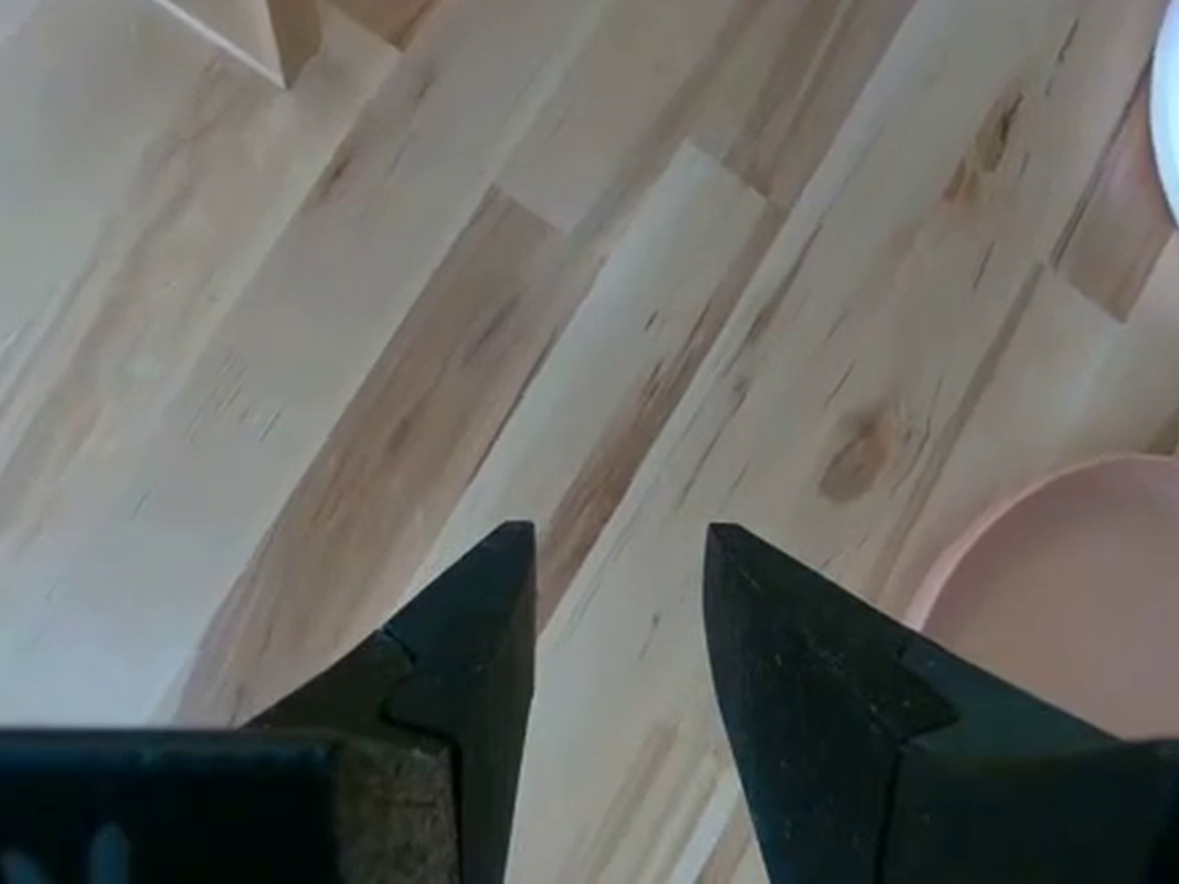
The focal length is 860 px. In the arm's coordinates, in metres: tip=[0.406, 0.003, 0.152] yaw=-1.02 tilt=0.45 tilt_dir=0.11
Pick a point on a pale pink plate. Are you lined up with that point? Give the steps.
Pale pink plate: at (1127, 590)
Where the gripper would land: (483, 504)
Error right in the picture ≈ 0.238 m
Error up in the picture ≈ -0.036 m
Picture right, in the arm's axes = (cos(yaw), sin(yaw)) = (cos(-1.02), sin(-1.02)) = (0.523, -0.852)
Picture up, in the arm's axes = (-sin(yaw), cos(yaw)) = (0.852, 0.523)
Move = error right * picture right + error up * picture up = 0.238 * (0.523, -0.852) + (-0.036) * (0.852, 0.523) = (0.094, -0.222) m
Goal = tip + move = (0.406, 0.003) + (0.094, -0.222) = (0.500, -0.219) m
Distance to move = sqrt(0.094^2 + (-0.222)^2) = 0.241 m
Lined up (within 0.02 m)? 0.241 >= 0.02, so no
